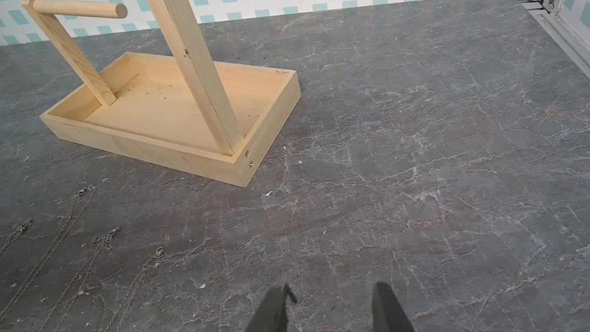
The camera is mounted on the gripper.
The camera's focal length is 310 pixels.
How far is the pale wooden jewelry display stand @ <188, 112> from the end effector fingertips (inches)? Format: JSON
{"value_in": 15.6}

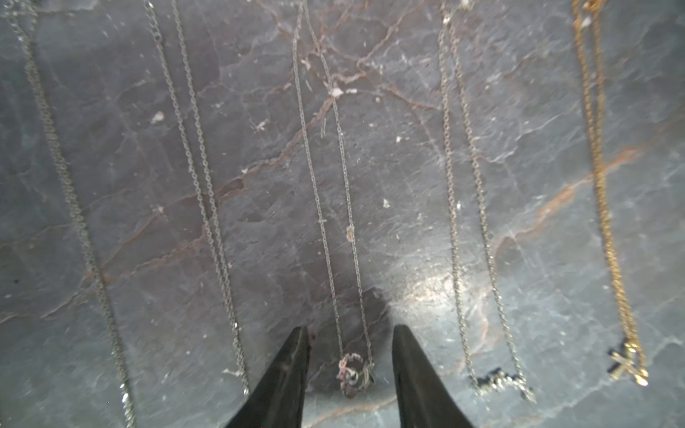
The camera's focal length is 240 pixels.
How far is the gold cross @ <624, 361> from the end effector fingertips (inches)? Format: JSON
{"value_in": 5.1}

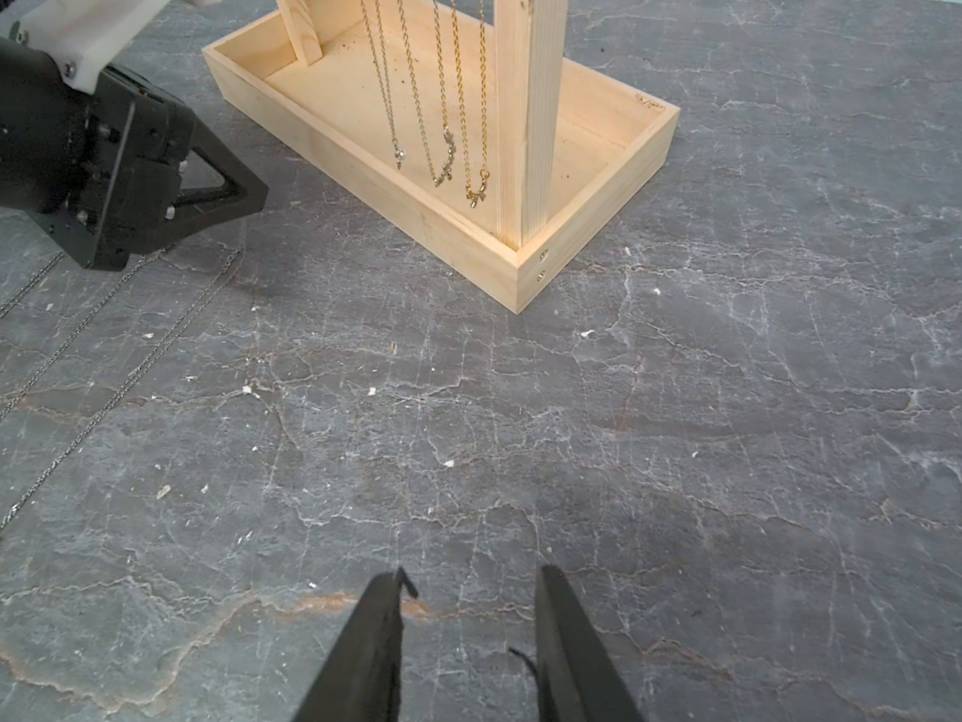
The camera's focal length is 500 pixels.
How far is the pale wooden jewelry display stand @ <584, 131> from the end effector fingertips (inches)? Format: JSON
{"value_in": 12.6}

